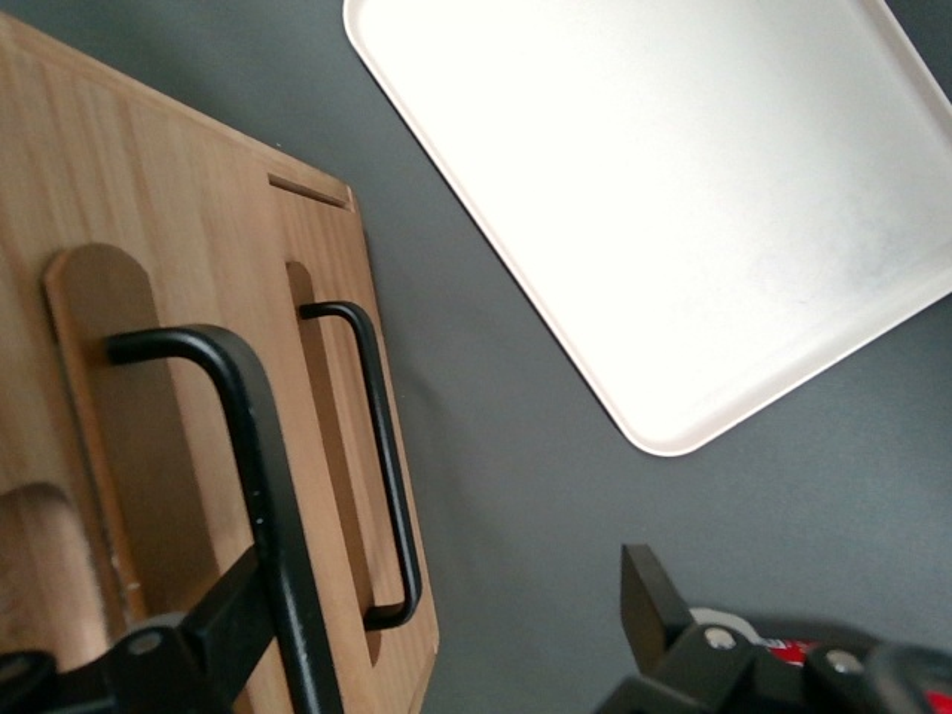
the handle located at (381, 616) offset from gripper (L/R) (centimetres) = left by 4
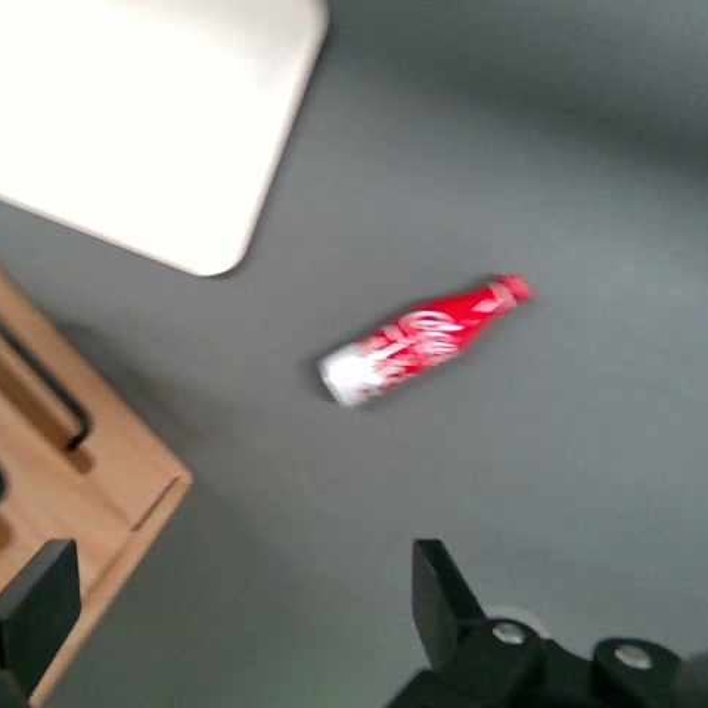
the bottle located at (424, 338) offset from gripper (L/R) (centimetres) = right by 14
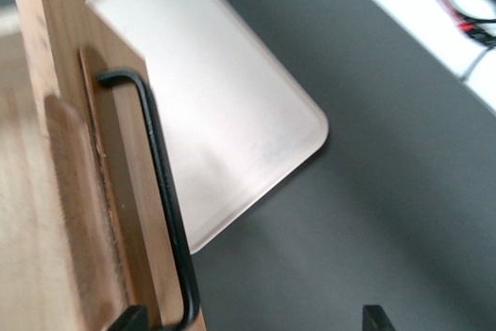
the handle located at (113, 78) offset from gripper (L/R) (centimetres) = left by 8
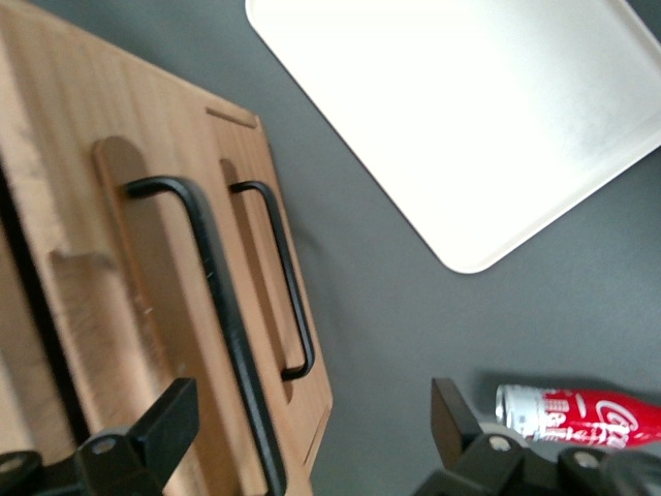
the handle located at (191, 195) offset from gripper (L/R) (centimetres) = left by 5
